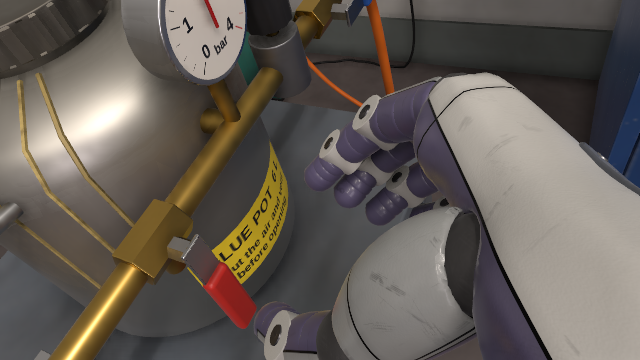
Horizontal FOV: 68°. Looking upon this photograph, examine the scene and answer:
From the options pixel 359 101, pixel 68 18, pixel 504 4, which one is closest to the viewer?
pixel 68 18

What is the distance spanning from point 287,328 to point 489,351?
79 millimetres

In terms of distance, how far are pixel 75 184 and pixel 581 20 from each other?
1017 millimetres

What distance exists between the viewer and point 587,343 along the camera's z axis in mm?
68

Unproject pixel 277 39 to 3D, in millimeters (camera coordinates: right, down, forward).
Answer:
(-26, -85, 289)

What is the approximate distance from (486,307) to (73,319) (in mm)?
434

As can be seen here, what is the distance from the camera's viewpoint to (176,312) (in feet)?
1.182

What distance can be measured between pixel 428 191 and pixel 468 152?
0.323 ft

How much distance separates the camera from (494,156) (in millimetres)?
100

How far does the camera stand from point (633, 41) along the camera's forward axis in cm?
60.2

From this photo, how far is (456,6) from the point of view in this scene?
1.049 meters

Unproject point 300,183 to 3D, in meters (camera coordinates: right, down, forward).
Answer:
(-0.019, 0.003, 0.469)

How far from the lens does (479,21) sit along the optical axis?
105.4cm

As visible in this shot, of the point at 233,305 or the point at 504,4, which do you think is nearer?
the point at 233,305

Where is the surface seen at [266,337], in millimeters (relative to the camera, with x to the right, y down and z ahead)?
(-18, 53, 161)

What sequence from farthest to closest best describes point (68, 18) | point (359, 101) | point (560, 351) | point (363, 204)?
point (359, 101), point (363, 204), point (68, 18), point (560, 351)

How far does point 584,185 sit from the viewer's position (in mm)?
86

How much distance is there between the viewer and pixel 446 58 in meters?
1.156

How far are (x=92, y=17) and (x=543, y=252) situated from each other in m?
0.266

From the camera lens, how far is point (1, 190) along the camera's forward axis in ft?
0.810

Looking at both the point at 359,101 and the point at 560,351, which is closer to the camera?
the point at 560,351

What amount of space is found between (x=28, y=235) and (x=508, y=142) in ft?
0.895
